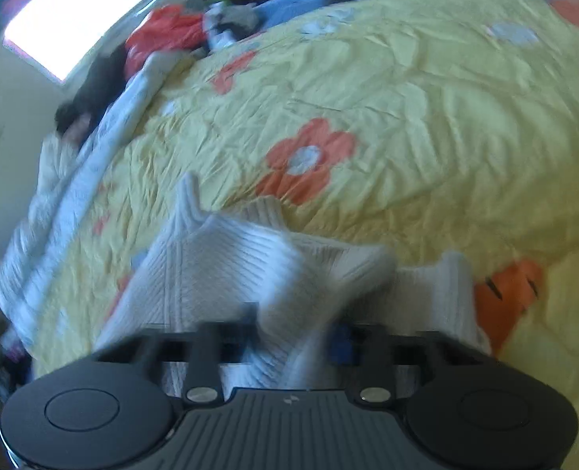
[INFO] the spot at pixel [434, 184] z distance from camera (centimeters): 17.8
[INFO] real distance the spot at pixel [481, 38] to the spot at pixel [274, 443] (centimeters): 34.9
[INFO] the spot at pixel [481, 38] observed depth (centimeters): 20.1
[INFO] distance from the spot at pixel [481, 452] to the spot at pixel [338, 136] (centimeters): 24.8
[INFO] range to the spot at pixel [481, 452] (centimeters): 3.4
[INFO] depth at the spot at pixel [381, 336] (centimeters): 8.1
[INFO] the spot at pixel [338, 136] z-depth (centimeters): 24.7
